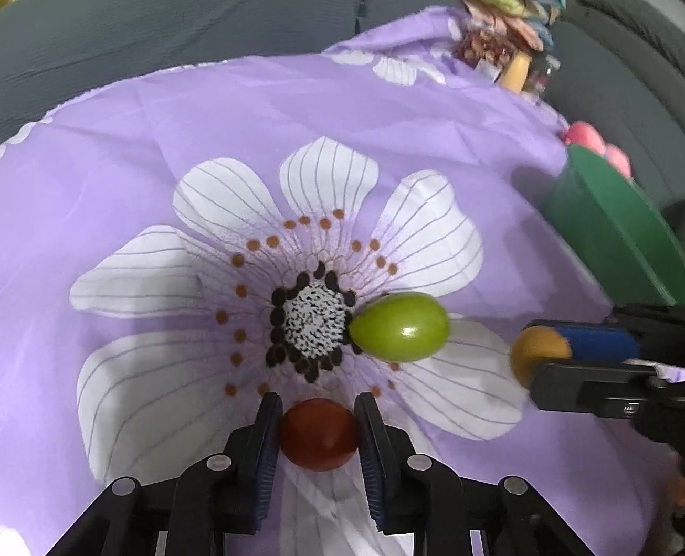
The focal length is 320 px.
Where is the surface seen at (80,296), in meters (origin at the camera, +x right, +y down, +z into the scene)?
(-0.115, 0.004, 0.108)

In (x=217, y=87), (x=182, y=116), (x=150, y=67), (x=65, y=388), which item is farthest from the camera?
(x=150, y=67)

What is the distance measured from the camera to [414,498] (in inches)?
2.52

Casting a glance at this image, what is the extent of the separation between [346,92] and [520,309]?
276 millimetres

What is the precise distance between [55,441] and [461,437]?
0.621ft

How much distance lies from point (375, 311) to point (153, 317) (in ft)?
0.307

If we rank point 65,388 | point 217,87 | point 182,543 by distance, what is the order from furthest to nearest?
point 217,87 > point 65,388 > point 182,543

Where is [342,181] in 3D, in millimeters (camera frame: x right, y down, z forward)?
(1, -55, 179)

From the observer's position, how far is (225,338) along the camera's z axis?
0.123 m

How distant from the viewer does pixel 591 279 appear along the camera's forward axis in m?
0.187

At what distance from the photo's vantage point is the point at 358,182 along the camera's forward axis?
180 millimetres

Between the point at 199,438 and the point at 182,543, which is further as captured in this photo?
the point at 199,438

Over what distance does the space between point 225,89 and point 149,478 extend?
0.321m

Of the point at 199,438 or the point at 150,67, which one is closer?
the point at 199,438

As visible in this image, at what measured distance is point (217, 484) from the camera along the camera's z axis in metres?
0.062

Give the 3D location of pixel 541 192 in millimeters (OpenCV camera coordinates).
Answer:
(213, -97, 292)

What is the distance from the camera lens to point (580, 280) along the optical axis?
186 mm

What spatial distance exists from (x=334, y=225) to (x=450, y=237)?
73mm

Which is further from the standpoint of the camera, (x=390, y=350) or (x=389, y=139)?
(x=389, y=139)

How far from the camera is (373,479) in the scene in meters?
0.074

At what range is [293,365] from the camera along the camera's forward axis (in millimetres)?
134

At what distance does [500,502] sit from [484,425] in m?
0.095

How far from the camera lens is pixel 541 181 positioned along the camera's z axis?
30.7cm
